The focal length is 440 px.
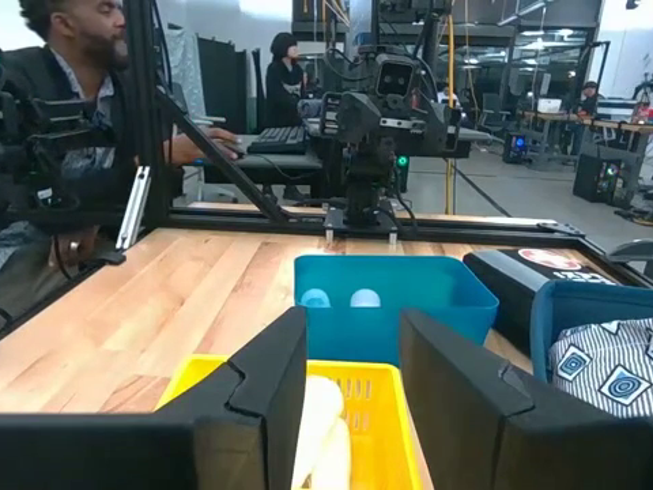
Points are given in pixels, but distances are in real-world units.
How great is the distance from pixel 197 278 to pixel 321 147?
639 millimetres

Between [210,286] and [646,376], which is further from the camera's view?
[210,286]

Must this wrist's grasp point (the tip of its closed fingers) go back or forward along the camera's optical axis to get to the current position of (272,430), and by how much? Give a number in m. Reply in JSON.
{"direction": "back", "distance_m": 0.049}

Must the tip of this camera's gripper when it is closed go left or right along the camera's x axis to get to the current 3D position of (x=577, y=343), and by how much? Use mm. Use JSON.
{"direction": "right", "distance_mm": 136}

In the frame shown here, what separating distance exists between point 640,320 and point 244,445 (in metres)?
0.296

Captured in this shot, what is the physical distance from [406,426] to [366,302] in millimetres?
195

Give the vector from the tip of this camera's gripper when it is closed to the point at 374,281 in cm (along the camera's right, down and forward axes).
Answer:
(4.6, 2.2, 39.4)

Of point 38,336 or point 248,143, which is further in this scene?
point 248,143

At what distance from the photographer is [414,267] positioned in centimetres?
50.4

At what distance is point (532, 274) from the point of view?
463 mm

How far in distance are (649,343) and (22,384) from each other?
18.13 inches

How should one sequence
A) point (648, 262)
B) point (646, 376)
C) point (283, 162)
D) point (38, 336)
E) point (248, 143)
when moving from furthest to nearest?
point (248, 143)
point (283, 162)
point (648, 262)
point (38, 336)
point (646, 376)

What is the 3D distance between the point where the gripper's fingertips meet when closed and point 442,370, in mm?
32

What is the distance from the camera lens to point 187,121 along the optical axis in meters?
0.726

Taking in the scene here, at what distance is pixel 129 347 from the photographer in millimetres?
423

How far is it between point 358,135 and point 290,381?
0.630 m

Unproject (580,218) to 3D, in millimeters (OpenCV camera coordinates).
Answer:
(2346, -245, 4089)

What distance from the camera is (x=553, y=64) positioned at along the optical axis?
16.124 feet

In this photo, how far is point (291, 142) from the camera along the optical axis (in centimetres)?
122.1

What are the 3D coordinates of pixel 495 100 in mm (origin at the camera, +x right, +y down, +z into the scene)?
(1939, -1659, 5067)

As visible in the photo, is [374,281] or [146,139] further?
[146,139]

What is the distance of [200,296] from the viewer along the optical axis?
534 millimetres

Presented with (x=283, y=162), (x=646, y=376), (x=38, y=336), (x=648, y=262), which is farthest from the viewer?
(x=283, y=162)

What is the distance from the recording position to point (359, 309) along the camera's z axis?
1.241 feet

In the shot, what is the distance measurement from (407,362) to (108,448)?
0.074 m

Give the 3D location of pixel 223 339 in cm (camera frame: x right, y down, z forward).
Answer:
(-10.4, 9.6, 44.3)

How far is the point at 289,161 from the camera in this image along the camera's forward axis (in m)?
1.111
